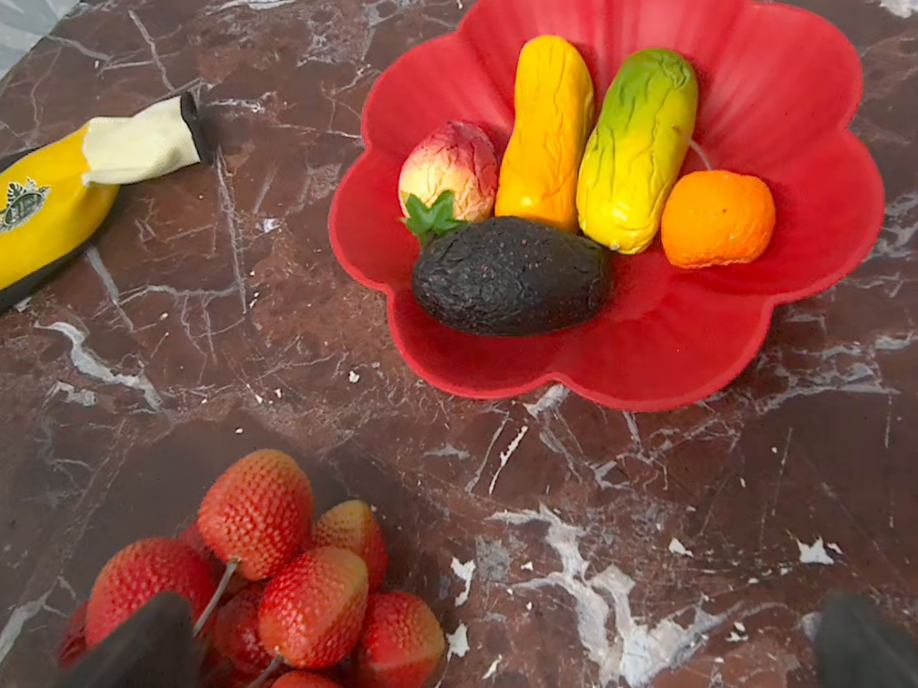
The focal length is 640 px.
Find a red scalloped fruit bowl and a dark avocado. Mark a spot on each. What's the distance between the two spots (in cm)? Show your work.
Red scalloped fruit bowl: at (675, 336), depth: about 28.1 cm
Dark avocado: at (506, 276), depth: about 26.8 cm
Offset in the image plane: about 7.9 cm
Depth offset = 28.1 - 26.8 = 1.3 cm
Total distance = sqrt(offset in the image plane^2 + depth offset^2) = sqrt(7.9^2 + 1.3^2) = 8.0 cm
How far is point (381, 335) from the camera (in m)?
0.338
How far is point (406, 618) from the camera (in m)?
0.236
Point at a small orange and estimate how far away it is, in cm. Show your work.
Location: (719, 206)
Edge pixels: (661, 224), (773, 210)
Span in pixels = sqrt((773 - 661)^2 + (224 - 210)^2) = 113 px
Real span: about 4.7 cm
Distance = focal length * real span / span in pixels = 640 * 4.7 / 113 = 26.6 cm
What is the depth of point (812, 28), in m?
0.304
